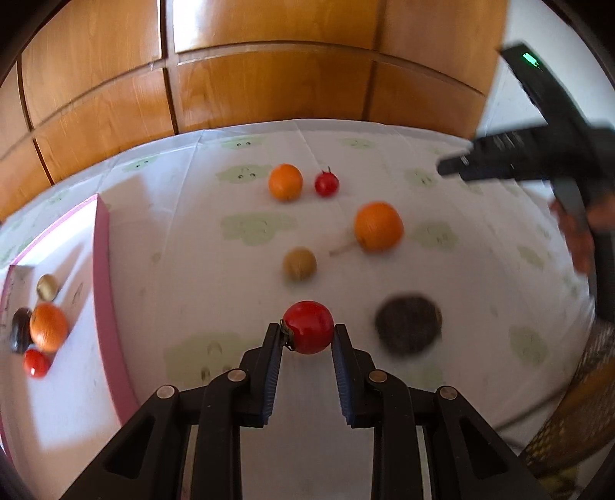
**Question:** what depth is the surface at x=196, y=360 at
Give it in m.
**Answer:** 0.130 metres.

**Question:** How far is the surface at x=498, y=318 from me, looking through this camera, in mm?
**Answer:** 161 millimetres.

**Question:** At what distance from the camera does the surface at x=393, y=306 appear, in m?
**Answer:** 0.141 metres.

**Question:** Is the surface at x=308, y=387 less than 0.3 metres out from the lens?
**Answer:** Yep.

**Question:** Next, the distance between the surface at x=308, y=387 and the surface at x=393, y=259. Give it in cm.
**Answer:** 12.7 centimetres.

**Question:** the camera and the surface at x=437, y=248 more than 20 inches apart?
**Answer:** Nope.

